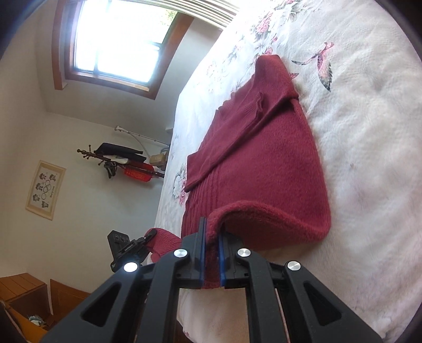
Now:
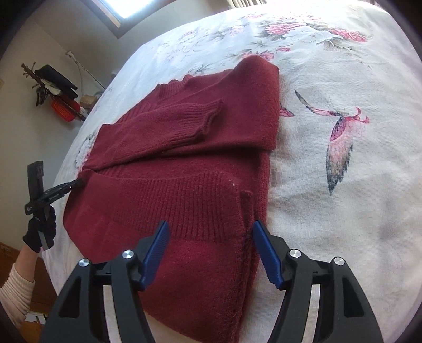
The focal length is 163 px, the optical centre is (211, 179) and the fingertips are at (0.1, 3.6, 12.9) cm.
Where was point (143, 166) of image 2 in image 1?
[234, 153]
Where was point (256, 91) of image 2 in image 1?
[272, 74]
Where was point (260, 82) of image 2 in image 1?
[271, 69]
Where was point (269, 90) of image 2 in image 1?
[277, 69]
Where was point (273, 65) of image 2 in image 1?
[274, 54]
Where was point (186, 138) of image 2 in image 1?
[253, 121]
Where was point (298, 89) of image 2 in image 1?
[292, 58]
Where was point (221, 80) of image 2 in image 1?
[253, 82]
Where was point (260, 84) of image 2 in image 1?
[272, 69]
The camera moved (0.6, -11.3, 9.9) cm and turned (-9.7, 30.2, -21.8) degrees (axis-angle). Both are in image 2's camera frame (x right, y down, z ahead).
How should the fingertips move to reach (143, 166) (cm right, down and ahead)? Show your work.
Match in image 1: (234, 153)
Lens distortion: small
With the camera's turn undone = (234, 153) rotated by (9.7, -30.2, 21.8) degrees = (161, 116)
Parallax in y = 116 - 166 = -50 px
Pixels from centre = 116 - 179 = -63 px
Depth = (focal length · move down - pixels from centre · move ahead) / parallax = (163 · (-11.3) - (-63) · 9.9) / (-50) = (-1841.9 - (-623.7)) / (-50) = -1218.2 / (-50) = 24.4 cm
Right of the camera ≈ -10.9 cm
Down from the camera ≈ -2.1 cm
From the fingertips = (right, down, depth) - fingertips = (-10.9, -2.1, 24.4) - (0.1, 3.6, 12.9) = (-11.0, -5.7, 11.5) cm
Would closing now pinch that exact spot? no
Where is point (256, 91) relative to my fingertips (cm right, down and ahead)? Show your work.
Match in image 1: (272, 74)
Lens distortion: too large to triangulate
Depth by eye ≈ 18.2 cm
Right of the camera ≈ 5.8 cm
Down from the camera ≈ -11.4 cm
From the fingertips = (right, down, depth) - fingertips = (5.8, -11.4, 18.2) - (0.1, 3.6, 12.9) = (5.7, -15.0, 5.3) cm
Would closing now pinch that exact spot? no
